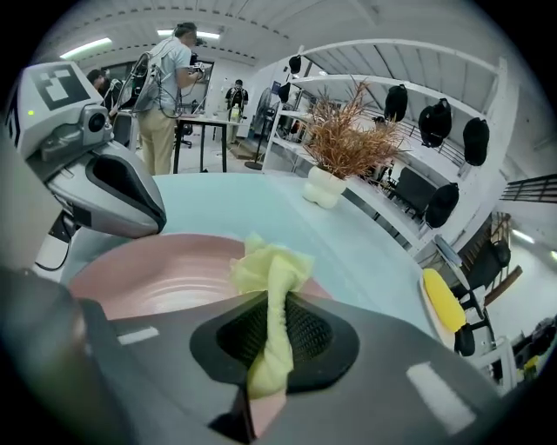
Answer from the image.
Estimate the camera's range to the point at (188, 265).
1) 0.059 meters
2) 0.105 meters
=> 2
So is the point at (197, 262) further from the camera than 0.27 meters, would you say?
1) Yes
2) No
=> 2
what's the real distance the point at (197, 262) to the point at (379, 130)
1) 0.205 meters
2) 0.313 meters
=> 2
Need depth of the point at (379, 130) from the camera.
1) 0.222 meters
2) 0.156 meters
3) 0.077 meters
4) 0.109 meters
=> 2
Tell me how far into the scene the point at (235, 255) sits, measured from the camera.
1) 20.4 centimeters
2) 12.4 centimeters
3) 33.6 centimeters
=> 2
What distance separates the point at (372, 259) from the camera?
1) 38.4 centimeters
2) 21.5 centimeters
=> 2
